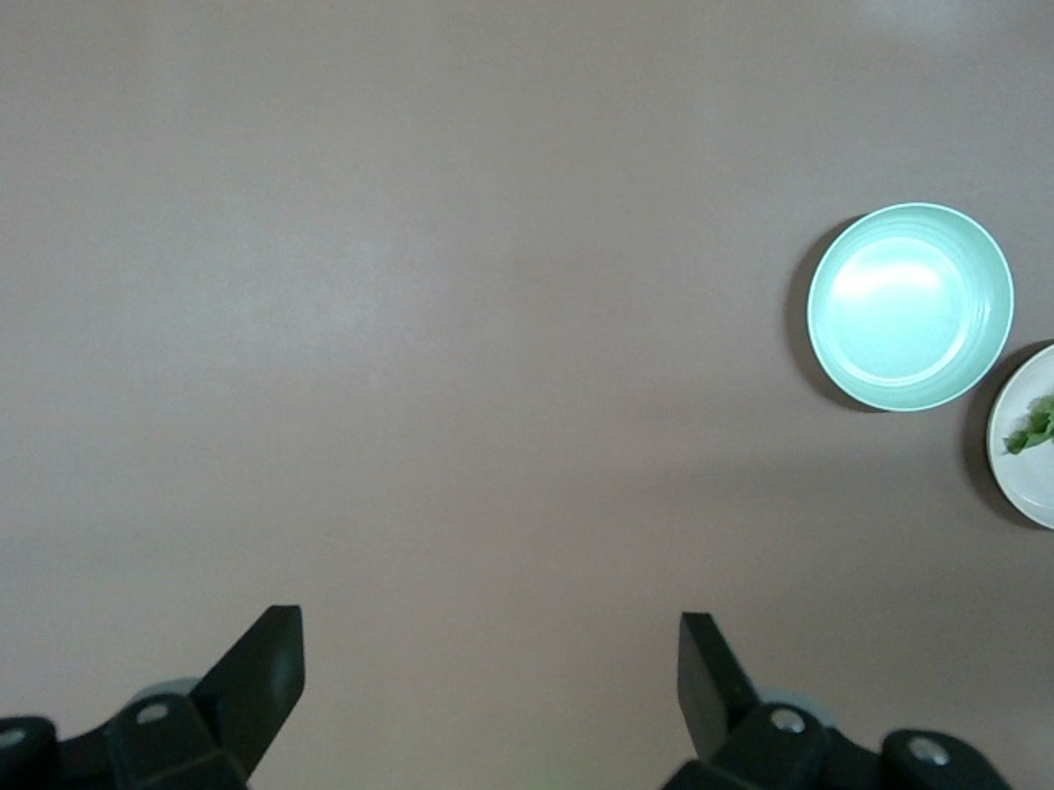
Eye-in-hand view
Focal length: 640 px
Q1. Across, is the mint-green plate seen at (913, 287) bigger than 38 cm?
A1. no

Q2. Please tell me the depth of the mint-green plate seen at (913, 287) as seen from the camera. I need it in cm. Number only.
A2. 62.5

